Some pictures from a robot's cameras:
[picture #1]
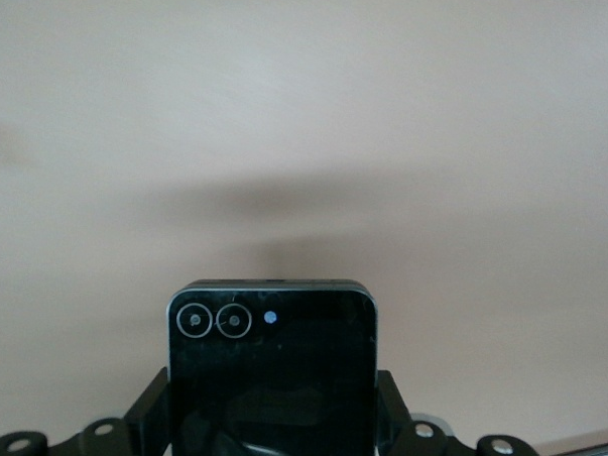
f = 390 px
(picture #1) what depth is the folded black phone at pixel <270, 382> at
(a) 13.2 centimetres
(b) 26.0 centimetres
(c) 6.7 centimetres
a

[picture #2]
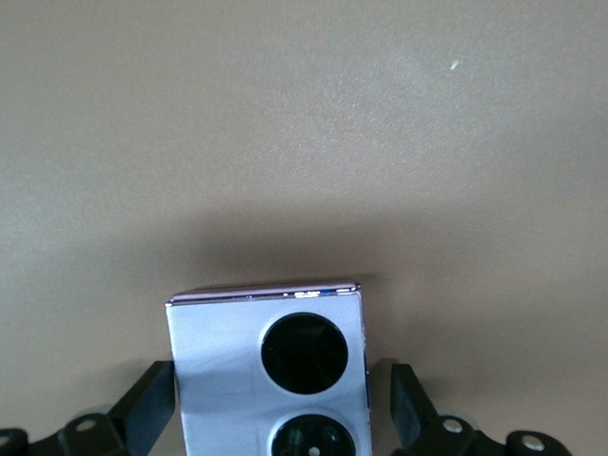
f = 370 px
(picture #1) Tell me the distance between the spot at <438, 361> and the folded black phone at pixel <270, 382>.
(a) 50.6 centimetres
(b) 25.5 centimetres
b

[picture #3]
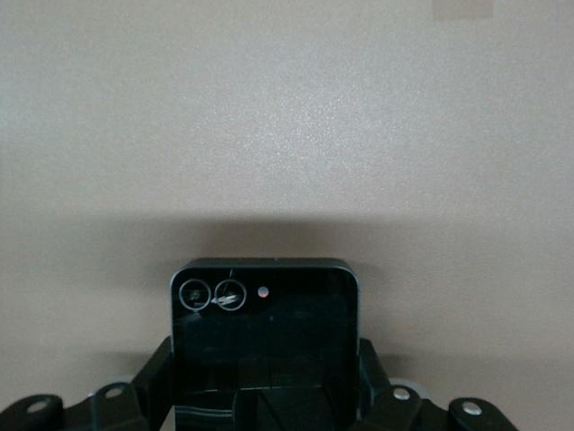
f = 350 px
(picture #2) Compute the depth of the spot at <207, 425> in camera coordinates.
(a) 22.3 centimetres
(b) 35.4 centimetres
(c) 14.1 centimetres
c

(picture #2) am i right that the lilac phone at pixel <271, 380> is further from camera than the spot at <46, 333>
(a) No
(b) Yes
a

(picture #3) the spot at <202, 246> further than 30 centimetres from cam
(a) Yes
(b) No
b

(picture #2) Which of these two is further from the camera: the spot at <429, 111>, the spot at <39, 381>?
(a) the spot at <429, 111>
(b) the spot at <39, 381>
b

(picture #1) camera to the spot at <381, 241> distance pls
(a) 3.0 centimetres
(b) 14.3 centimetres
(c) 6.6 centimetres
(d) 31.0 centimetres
d

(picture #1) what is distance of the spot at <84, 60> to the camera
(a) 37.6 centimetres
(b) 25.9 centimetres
b

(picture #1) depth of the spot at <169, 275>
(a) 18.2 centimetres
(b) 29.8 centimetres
b

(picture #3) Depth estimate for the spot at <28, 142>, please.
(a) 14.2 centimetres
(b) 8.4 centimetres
a

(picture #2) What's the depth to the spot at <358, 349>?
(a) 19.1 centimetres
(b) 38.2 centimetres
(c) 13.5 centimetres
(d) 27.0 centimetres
c

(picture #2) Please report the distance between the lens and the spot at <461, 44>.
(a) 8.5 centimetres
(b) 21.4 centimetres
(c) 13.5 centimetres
c

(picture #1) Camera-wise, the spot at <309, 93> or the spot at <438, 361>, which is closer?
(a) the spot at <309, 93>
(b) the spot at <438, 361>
a

